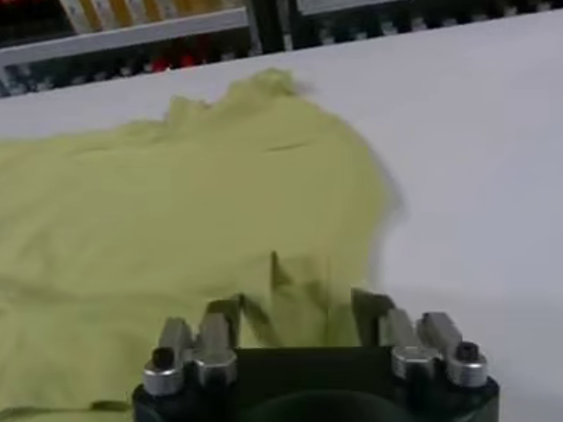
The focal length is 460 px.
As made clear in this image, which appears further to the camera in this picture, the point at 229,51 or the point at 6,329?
the point at 229,51

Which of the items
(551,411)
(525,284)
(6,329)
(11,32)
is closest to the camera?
(551,411)

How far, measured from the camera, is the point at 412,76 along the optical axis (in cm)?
45.0

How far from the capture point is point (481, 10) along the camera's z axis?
1092mm

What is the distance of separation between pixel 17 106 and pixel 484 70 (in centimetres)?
54.4

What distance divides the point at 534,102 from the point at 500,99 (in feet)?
0.085

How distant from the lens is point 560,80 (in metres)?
0.396

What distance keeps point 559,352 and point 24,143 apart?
1.662ft

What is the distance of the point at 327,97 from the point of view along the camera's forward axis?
17.71 inches

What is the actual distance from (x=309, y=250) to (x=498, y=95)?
0.234 m

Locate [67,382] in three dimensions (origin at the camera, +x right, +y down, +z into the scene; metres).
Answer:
(-0.113, 0.091, 0.247)

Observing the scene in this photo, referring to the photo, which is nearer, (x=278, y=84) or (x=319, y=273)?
(x=319, y=273)

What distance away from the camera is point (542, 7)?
1032 millimetres

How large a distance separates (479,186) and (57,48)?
1.081m

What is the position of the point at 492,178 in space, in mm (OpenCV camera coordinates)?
(146, -23, 316)

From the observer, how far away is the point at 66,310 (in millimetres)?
288

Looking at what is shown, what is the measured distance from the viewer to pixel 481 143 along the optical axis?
1.140 ft

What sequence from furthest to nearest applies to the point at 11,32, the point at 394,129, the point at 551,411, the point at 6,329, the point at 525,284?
1. the point at 11,32
2. the point at 394,129
3. the point at 6,329
4. the point at 525,284
5. the point at 551,411

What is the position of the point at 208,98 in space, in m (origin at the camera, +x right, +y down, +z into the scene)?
(-0.077, -0.120, 0.496)

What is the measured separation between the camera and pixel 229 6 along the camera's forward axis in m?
0.998

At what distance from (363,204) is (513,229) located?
94 mm

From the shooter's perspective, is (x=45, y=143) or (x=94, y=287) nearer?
(x=94, y=287)

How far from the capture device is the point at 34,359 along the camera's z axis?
0.262 meters
